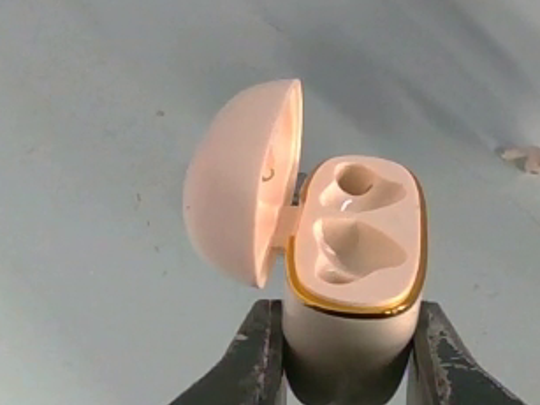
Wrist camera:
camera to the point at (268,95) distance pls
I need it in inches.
I'd say 5.1 inches.
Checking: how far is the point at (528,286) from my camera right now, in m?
Maybe 0.455 meters.
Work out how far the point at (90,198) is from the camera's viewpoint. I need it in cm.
That's 42.1 centimeters.
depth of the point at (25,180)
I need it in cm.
Depth: 41.8 centimeters.
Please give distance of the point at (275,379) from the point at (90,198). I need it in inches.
Roughly 12.9 inches in a straight line.
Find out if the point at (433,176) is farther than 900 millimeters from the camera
no
